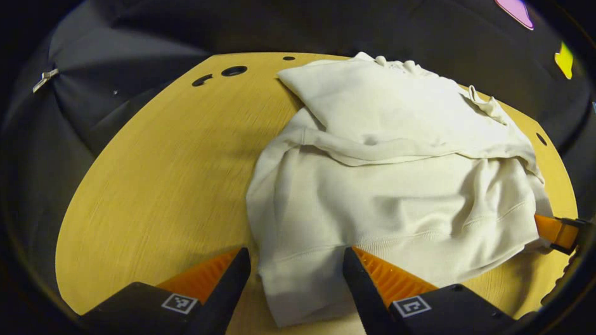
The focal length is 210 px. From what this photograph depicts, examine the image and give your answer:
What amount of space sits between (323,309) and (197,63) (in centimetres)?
62.9

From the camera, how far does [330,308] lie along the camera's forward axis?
0.370 ft

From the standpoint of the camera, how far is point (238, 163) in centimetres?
20.8

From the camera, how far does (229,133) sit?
0.779 feet

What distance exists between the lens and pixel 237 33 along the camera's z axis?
0.357 metres

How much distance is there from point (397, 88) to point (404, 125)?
0.279 ft

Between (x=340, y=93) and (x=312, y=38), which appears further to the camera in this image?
(x=312, y=38)

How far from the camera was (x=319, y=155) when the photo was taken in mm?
199

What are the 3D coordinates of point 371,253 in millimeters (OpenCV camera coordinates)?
(57, 76, 137)

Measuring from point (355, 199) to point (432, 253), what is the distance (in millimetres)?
94

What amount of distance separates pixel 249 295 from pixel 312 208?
99 mm

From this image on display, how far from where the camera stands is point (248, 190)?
0.181 meters

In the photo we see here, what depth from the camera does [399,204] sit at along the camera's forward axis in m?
0.167

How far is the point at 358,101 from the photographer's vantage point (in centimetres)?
24.2

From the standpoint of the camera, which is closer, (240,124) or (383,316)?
(383,316)

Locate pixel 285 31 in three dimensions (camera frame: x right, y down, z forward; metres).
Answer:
(-0.029, -0.336, 0.350)

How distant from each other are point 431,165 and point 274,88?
260mm

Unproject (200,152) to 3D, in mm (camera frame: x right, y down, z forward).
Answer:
(-116, -20, 220)

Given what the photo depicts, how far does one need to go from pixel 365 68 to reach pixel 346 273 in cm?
32.4

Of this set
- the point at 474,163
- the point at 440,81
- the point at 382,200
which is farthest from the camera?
the point at 440,81

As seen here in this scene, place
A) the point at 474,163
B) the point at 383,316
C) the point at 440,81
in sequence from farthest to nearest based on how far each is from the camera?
the point at 440,81 > the point at 474,163 > the point at 383,316

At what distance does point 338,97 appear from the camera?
0.798ft

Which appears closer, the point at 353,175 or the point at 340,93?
the point at 353,175
